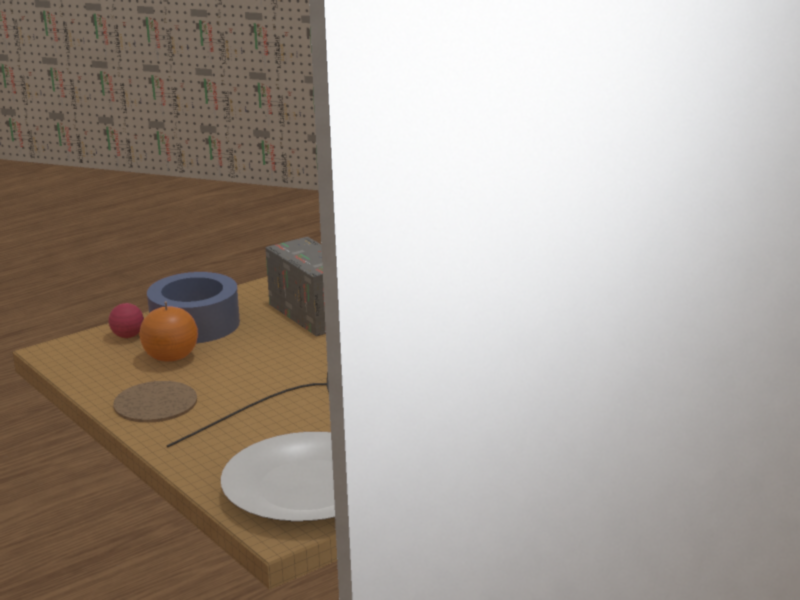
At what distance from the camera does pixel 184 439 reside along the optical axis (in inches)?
60.98

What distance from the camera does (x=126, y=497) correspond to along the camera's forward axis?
3200 millimetres

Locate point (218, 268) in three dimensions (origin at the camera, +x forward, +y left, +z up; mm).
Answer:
(4389, 544, 94)

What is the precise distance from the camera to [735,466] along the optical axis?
4.806 ft

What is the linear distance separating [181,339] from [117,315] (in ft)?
0.376

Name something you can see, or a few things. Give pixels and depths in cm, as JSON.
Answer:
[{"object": "coaster", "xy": [155, 401], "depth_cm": 162.4}]

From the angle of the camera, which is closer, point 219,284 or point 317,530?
point 317,530

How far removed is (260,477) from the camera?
1466 mm

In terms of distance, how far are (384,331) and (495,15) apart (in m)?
0.253

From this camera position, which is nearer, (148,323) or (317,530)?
(317,530)

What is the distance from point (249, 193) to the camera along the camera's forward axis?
4997 mm

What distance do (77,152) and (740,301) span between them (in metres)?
4.210

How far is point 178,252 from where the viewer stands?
4.516 metres

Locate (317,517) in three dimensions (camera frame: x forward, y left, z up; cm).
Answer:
(137.4, 7.7, -20.4)

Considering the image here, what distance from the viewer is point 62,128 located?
5268mm

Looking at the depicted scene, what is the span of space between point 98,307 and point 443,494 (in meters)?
3.061

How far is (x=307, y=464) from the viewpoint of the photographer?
1.489 meters
